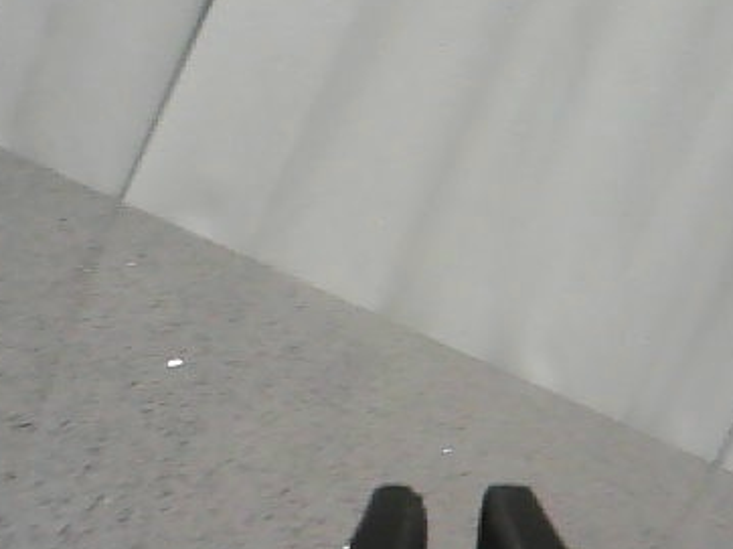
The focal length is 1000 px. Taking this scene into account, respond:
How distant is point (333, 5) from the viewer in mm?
600

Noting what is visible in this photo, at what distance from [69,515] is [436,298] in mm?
343

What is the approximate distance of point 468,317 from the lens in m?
0.644

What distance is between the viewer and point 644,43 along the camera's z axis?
0.578 meters

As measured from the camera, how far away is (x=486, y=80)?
0.605 m

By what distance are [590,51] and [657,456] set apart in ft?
0.857

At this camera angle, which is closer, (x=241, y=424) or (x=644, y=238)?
(x=241, y=424)

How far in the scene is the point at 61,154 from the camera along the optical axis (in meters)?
0.639

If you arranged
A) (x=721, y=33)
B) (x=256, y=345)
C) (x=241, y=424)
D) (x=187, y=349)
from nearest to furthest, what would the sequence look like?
(x=241, y=424), (x=187, y=349), (x=256, y=345), (x=721, y=33)

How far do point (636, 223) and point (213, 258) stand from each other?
10.43 inches

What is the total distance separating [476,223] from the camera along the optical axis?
628 mm

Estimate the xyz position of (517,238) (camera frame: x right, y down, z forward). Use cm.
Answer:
(9.6, -2.3, 62.8)

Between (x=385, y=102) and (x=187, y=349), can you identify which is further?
(x=385, y=102)

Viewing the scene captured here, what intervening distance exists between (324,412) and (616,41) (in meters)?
0.282

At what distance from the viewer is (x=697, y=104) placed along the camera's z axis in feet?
1.983

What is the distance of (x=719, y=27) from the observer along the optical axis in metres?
0.594

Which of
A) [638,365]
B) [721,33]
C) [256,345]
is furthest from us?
[638,365]

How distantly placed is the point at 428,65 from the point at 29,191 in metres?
0.242

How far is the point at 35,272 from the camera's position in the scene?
49.7 cm

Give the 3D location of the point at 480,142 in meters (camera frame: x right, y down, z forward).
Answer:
(0.071, -0.082, 0.615)

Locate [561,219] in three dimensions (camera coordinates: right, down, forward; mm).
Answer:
(123, -35, 622)

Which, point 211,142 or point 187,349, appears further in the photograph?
point 211,142

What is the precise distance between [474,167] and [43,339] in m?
0.288
